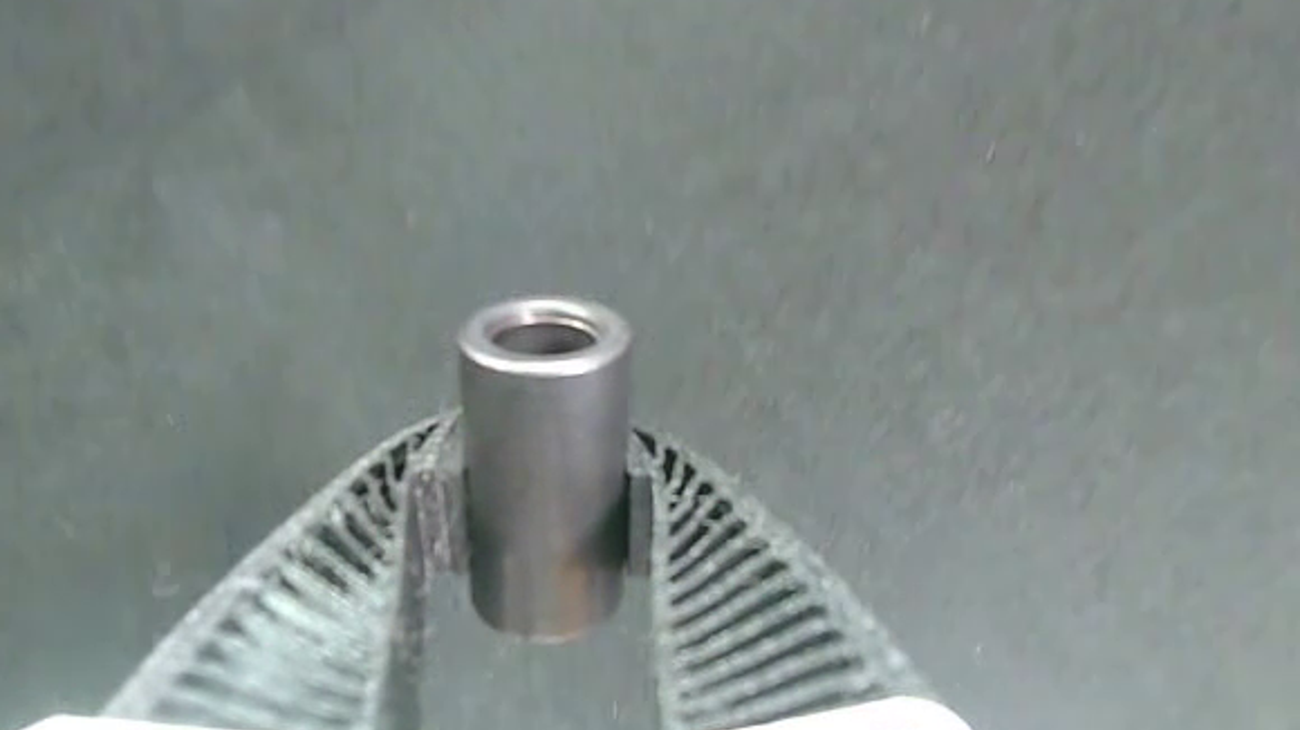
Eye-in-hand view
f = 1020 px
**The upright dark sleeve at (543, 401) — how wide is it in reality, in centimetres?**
1.8 centimetres.

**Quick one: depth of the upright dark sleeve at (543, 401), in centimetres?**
11.2 centimetres.

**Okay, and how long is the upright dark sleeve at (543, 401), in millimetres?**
41 millimetres.

